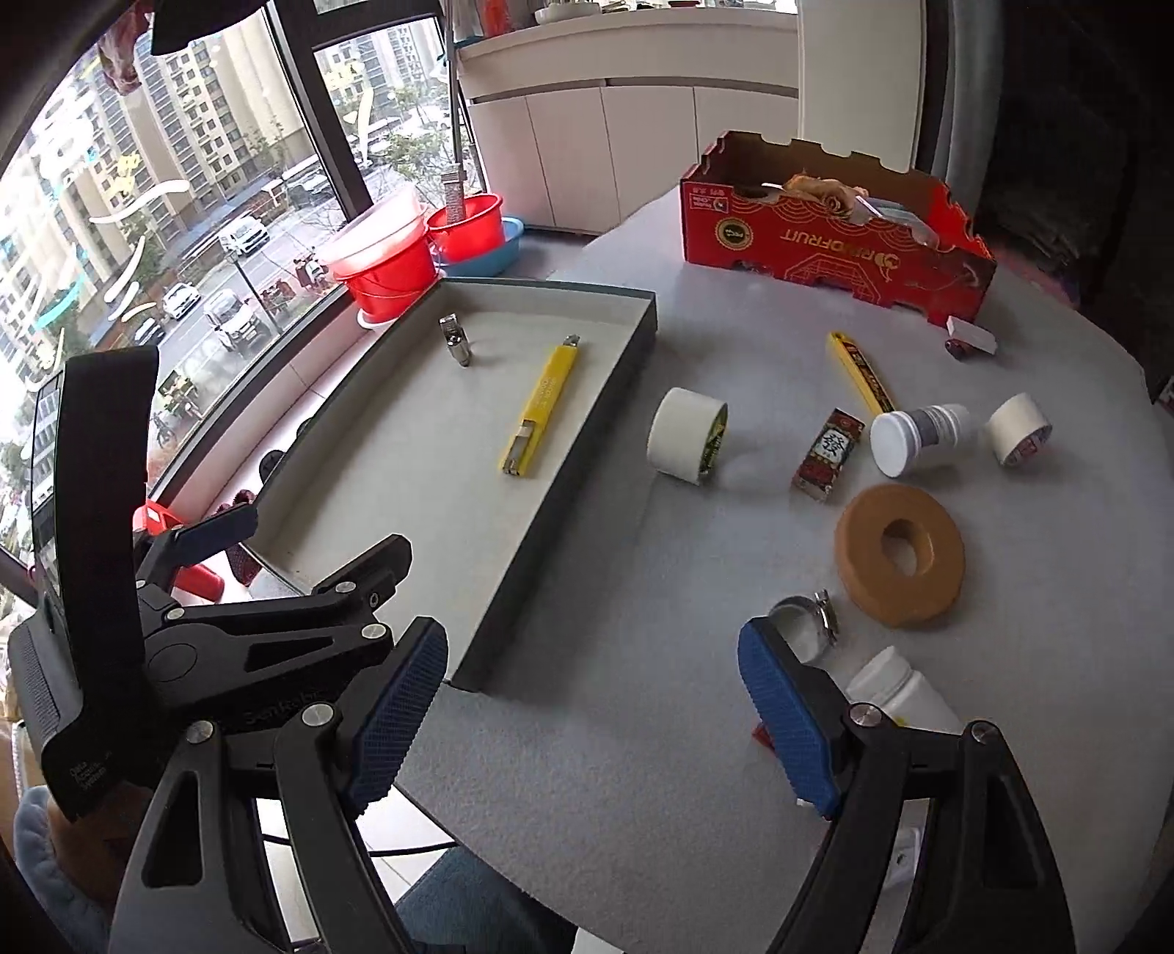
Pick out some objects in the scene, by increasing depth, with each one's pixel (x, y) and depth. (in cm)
- white plastic bottle: [888, 682]; 15.5 cm
- brown tape roll: [894, 598]; 18.7 cm
- metal hose clamp: [819, 607]; 20.1 cm
- white plastic bottle: [902, 442]; 21.3 cm
- white tape roll: [687, 429]; 22.5 cm
- yellow utility knife: [536, 416]; 28.5 cm
- gray tray: [412, 441]; 30.2 cm
- red cardboard box: [733, 217]; 32.4 cm
- red plastic bucket: [384, 291]; 116.1 cm
- red plastic bucket: [482, 231]; 130.0 cm
- blue plastic basin: [493, 263]; 139.4 cm

